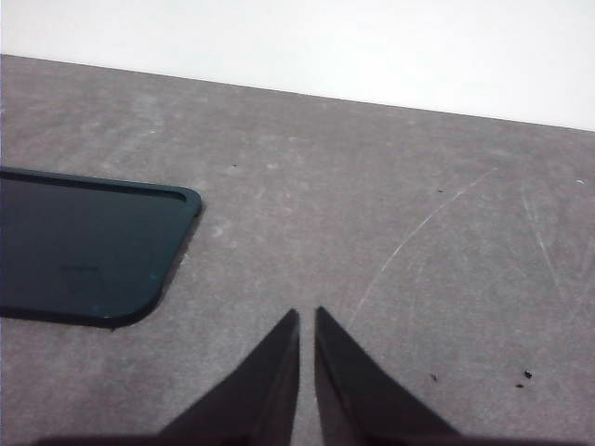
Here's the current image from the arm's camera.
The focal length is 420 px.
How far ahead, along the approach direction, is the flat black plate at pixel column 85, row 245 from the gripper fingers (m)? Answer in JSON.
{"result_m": 0.180}
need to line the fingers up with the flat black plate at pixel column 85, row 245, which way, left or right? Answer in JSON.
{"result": "left"}
